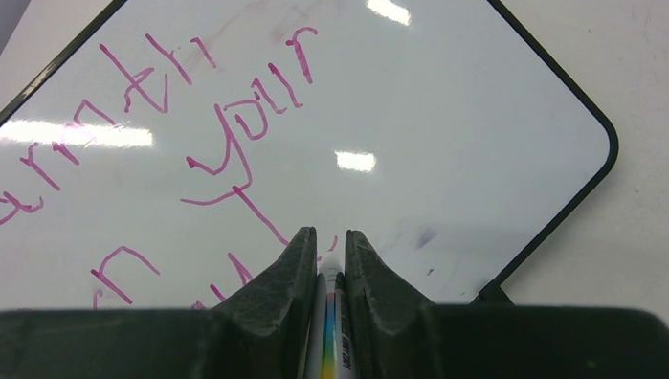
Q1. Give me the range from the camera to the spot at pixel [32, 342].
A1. Estimated at 3.1 cm.

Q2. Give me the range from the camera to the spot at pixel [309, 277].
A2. Estimated at 10.2 cm.

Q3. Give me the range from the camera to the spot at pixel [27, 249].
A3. Estimated at 25.4 cm.

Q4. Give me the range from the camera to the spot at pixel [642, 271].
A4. Estimated at 27.1 cm.

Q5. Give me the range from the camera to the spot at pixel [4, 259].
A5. Estimated at 25.4 cm.

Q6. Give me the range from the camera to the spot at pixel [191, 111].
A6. Estimated at 25.5 cm.

